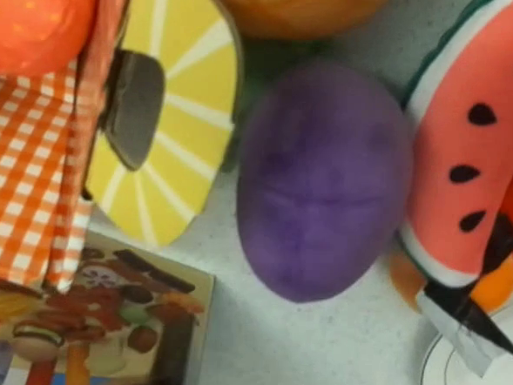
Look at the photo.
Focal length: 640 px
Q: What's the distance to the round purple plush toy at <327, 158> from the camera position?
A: Around 0.202 m
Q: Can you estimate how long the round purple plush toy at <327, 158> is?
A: Around 0.081 m
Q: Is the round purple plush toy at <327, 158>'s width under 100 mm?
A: Yes
